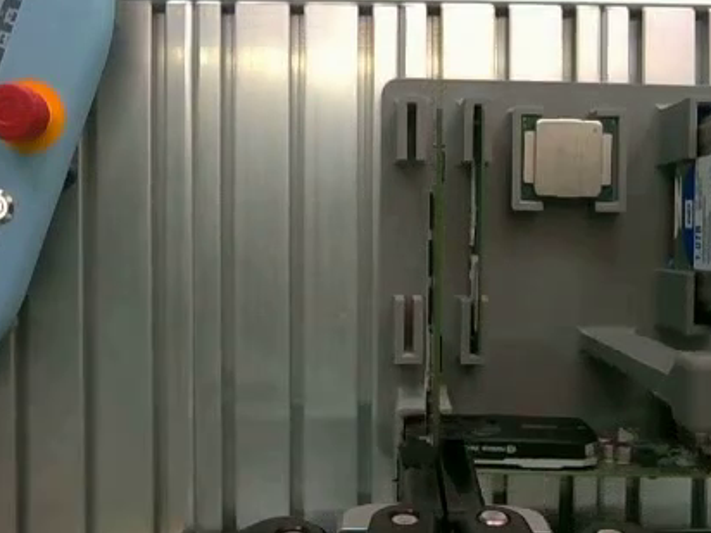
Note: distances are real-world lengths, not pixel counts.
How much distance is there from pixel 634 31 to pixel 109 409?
0.381m

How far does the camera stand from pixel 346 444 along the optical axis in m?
0.401

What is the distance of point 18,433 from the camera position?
41.0cm

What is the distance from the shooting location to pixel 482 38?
38.9cm

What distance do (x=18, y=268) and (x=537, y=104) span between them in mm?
295

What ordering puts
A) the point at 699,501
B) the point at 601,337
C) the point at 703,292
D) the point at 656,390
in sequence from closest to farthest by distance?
the point at 656,390 → the point at 703,292 → the point at 601,337 → the point at 699,501

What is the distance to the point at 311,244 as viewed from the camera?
39.8 cm

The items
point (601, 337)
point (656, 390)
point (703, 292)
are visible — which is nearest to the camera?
point (656, 390)

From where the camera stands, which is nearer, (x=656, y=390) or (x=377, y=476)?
(x=656, y=390)

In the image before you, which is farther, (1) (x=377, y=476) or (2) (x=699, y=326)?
(1) (x=377, y=476)

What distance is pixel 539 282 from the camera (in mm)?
384

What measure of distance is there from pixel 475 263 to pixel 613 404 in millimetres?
118

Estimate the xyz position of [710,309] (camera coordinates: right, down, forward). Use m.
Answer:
(0.181, 0.022, 0.334)

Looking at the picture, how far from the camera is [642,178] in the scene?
0.380 metres

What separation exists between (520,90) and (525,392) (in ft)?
0.570

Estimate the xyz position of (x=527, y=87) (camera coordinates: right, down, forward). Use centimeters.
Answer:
(9.9, -10.3, 38.2)

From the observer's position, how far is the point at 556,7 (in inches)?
15.24

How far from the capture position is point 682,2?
38.4 centimetres

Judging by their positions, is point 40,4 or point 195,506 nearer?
point 40,4

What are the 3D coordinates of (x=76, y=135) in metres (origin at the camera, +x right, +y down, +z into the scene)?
(-0.146, -0.069, 0.365)

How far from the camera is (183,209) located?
0.400 metres

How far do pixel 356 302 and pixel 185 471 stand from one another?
0.140 meters

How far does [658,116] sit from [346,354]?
0.228 m
